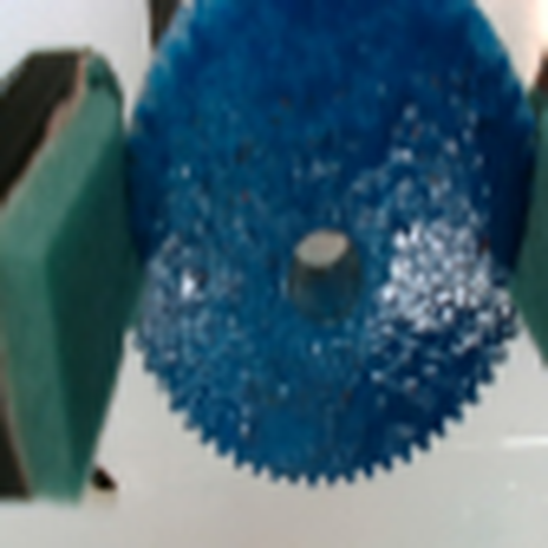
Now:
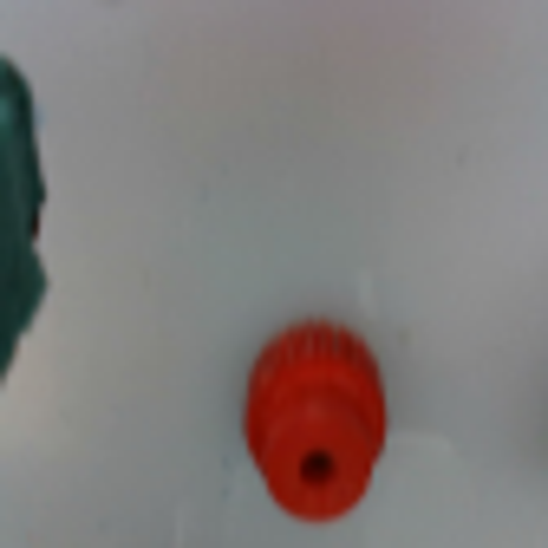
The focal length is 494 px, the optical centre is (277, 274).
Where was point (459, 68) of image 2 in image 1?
out of view
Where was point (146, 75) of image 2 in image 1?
out of view
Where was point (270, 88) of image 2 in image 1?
out of view
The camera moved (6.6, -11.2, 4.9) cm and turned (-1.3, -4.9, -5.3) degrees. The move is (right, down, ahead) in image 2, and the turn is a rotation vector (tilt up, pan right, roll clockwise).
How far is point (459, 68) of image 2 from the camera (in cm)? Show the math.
Same point in image 1: out of view, so can't triangulate
Depth ≈ 22.3 cm
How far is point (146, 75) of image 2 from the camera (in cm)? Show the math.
Same point in image 1: out of view, so can't triangulate
Depth ≈ 22.6 cm
